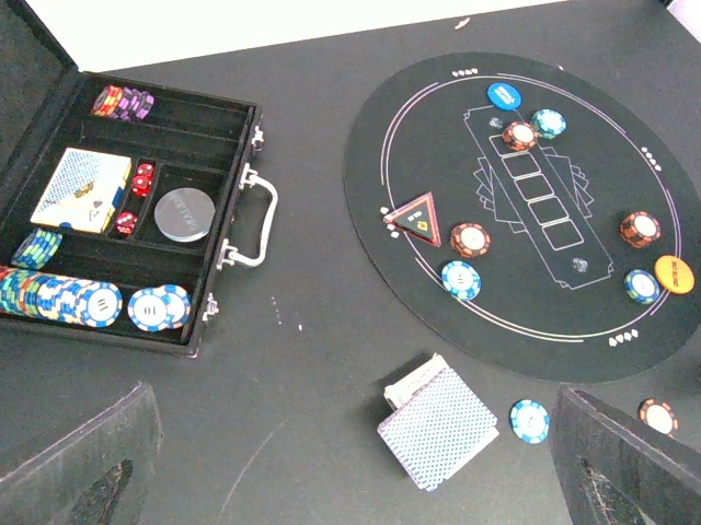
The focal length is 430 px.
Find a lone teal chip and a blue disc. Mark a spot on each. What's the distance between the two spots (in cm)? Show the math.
Lone teal chip: pixel (530, 421), depth ≈ 41.8 cm
Blue disc: pixel (504, 95), depth ≈ 60.2 cm
Offset in the image plane ≈ 39.4 cm
Depth offset = 60.2 − 41.8 = 18.4 cm
Distance = √(offset in the image plane² + depth offset²) = √(39.4² + 18.4²) = 43.5 cm
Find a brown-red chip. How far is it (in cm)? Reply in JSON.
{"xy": [469, 238], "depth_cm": 48.1}
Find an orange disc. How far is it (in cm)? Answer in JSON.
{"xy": [674, 275], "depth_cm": 51.3}
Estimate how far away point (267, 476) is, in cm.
36.9
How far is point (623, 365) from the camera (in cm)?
45.7
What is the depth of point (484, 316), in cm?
45.9
